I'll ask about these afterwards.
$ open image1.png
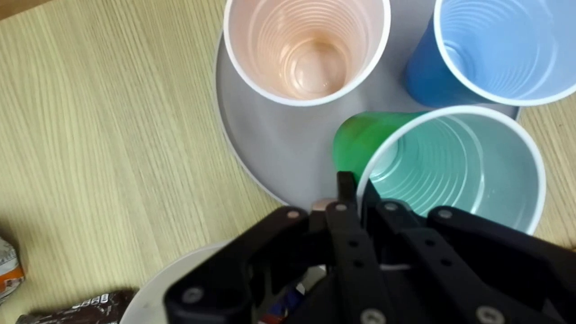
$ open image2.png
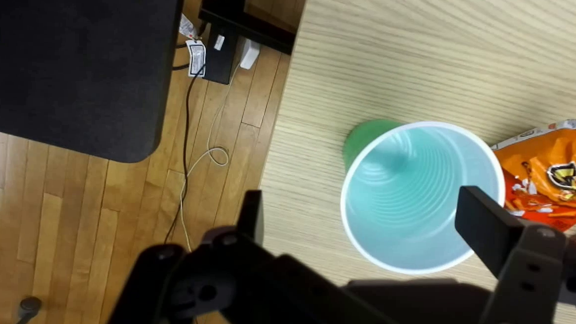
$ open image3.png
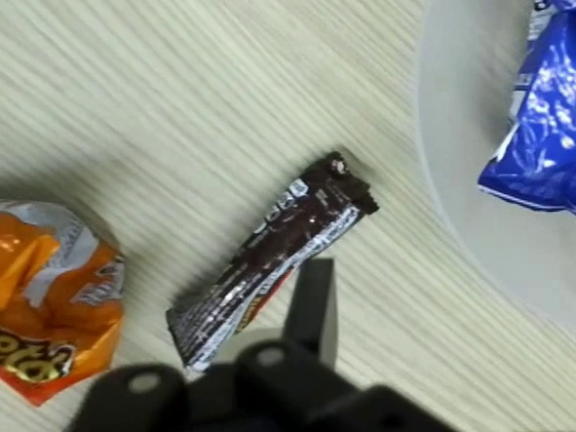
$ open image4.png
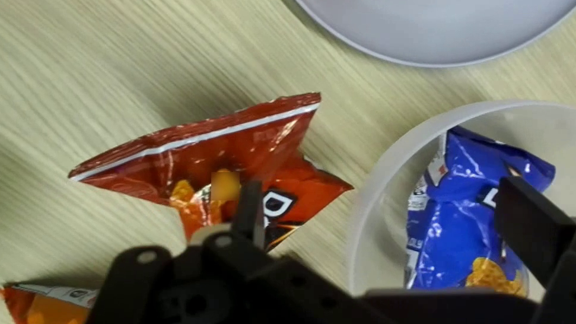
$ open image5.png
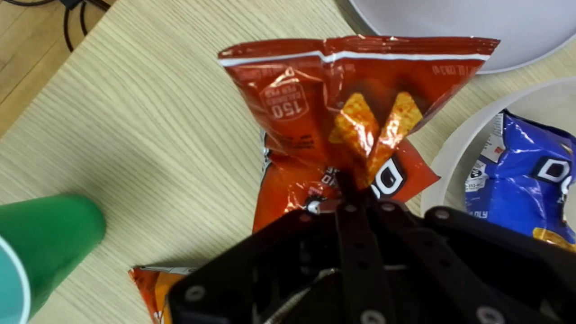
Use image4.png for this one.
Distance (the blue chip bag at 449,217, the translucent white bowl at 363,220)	2.4 inches
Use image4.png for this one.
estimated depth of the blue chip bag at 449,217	11.0 inches
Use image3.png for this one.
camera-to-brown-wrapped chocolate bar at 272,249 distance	13.4 inches
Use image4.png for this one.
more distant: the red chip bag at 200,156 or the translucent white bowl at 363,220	the translucent white bowl
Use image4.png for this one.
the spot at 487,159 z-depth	10.4 inches
